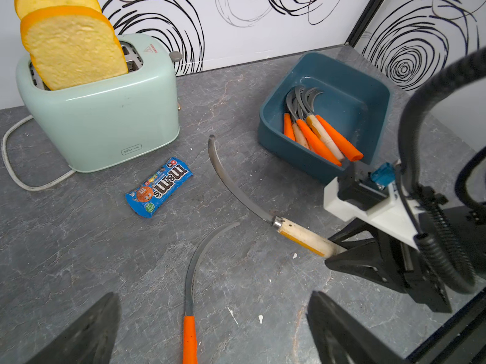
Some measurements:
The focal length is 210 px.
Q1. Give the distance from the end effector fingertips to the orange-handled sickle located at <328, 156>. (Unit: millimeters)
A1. I estimate 420mm.

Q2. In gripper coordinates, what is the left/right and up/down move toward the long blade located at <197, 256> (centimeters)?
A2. The alignment correction needed for the long blade located at <197, 256> in gripper coordinates is 2.6cm to the left and 17.5cm down.

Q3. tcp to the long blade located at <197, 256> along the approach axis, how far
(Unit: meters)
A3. Still 0.196m.

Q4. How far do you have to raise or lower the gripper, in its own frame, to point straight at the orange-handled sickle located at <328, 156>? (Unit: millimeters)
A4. The up/down move of the end effector in its own frame that lines it up with the orange-handled sickle located at <328, 156> is 58mm down.

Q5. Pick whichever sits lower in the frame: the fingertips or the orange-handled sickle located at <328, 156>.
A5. The fingertips are lower in the frame.

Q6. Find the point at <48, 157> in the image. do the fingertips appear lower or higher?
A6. The fingertips are lower in the image.

